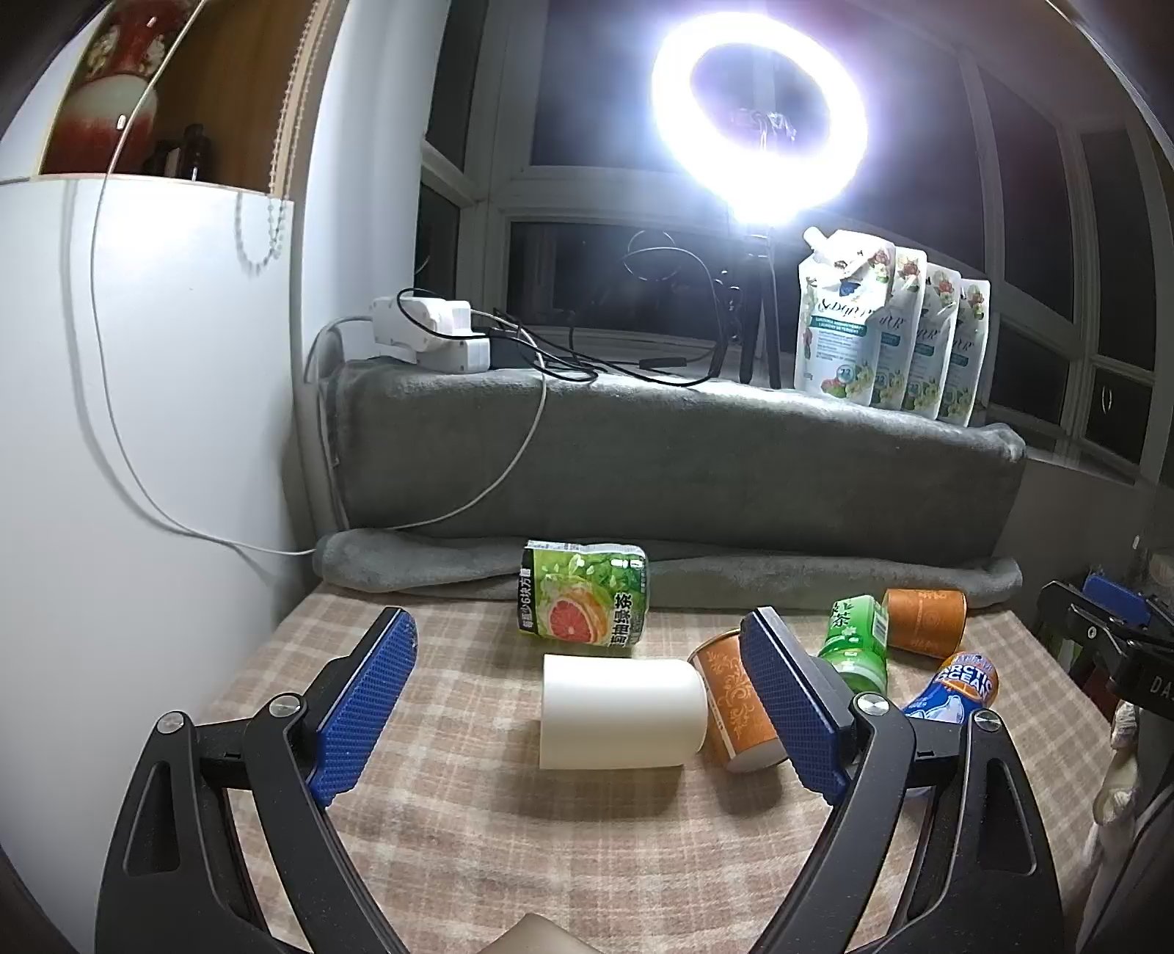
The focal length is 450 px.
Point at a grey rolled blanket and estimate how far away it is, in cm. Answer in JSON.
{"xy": [661, 470], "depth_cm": 41.3}
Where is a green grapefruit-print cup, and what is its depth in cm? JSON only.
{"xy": [588, 599], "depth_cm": 32.6}
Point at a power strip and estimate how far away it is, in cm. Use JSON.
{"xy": [430, 335], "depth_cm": 38.4}
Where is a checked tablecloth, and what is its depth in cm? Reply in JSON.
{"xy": [514, 845], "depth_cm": 19.2}
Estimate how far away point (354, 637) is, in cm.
34.1
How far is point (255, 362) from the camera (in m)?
0.338
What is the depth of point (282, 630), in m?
0.331
